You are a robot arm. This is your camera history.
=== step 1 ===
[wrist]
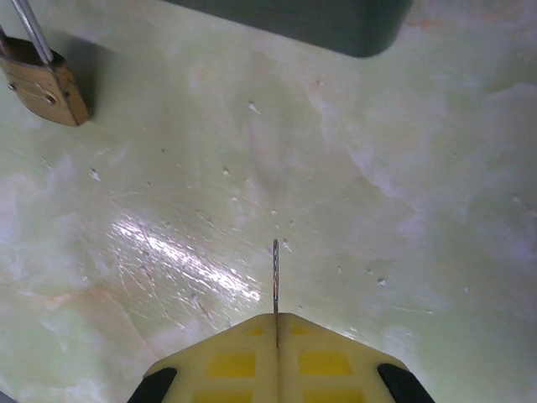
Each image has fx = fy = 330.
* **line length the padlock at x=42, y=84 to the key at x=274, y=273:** 0.111 meters
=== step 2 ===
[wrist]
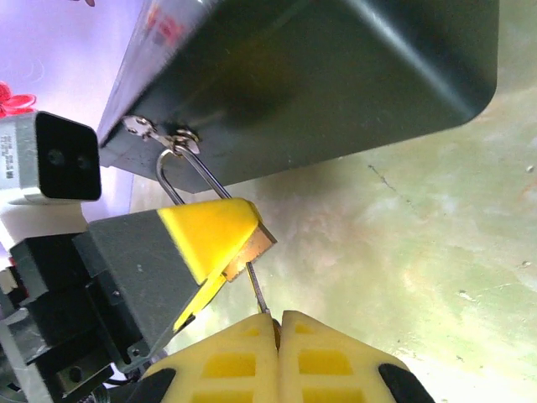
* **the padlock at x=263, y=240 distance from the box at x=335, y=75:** 0.077 meters
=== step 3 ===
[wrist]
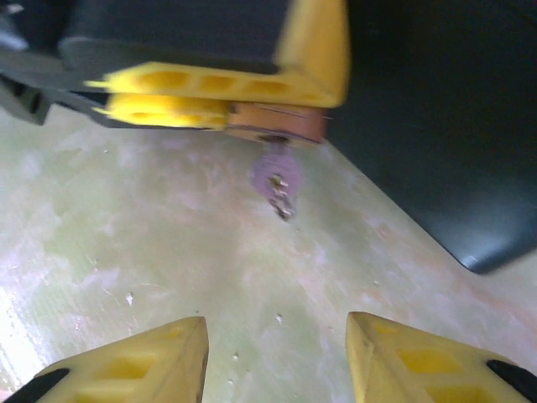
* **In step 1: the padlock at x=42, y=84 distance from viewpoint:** 0.118 meters
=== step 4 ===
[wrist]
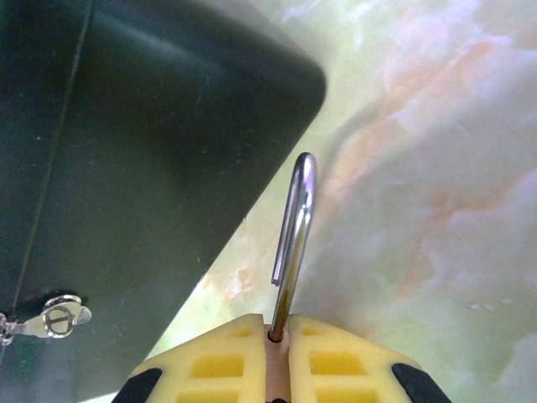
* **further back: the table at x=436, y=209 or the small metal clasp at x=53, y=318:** The small metal clasp
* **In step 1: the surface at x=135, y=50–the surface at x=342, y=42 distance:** 0.082 meters
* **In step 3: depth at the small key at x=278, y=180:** 0.098 meters
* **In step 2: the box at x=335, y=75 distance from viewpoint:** 0.104 meters
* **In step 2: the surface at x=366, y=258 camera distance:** 0.178 meters
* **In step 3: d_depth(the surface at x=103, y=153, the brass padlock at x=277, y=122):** 0.099 meters
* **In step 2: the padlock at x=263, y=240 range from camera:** 0.149 meters
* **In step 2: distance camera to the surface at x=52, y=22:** 0.593 meters
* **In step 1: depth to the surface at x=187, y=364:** 0.065 meters
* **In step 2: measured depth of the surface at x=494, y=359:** 0.125 meters
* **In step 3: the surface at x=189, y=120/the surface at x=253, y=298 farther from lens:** The surface at x=253, y=298
